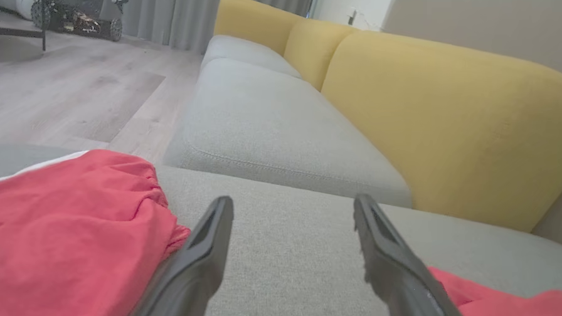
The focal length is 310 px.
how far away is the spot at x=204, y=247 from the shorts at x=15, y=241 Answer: About 8.6 inches
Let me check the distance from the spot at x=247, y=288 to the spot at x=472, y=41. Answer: About 49.8 inches
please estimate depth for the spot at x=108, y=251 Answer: About 8.7 inches
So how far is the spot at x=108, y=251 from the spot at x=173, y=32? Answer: About 144.3 inches
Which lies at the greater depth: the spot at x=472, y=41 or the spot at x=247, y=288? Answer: The spot at x=472, y=41
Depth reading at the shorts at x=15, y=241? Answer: About 8.4 inches
